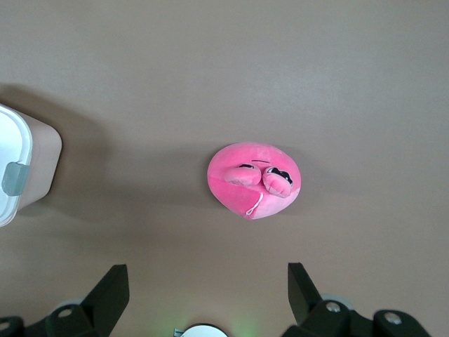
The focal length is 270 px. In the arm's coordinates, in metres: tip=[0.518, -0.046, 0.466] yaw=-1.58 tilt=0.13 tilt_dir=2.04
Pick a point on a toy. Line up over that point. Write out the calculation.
Toy: at (254, 180)
Where the gripper would land: (238, 176)
Offset right in the picture ≈ 0.026 m
Offset up in the picture ≈ -0.007 m
Picture right, in the arm's axes = (cos(yaw), sin(yaw)) = (cos(-1.58), sin(-1.58)) = (-0.009, -1.000)
Picture up, in the arm's axes = (-sin(yaw), cos(yaw)) = (1.000, -0.009)
Move = offset right × picture right + offset up × picture up = 0.026 × (-0.009, -1.000) + (-0.007) × (1.000, -0.009) = (-0.007, -0.026) m
New position = tip + move = (0.518, -0.046) + (-0.007, -0.026) = (0.511, -0.072) m
Length of the move = √((-0.007)² + (-0.026)²) = 0.027 m
Lined up before the move (within 0.02 m)? 0.027 ≥ 0.02, so no
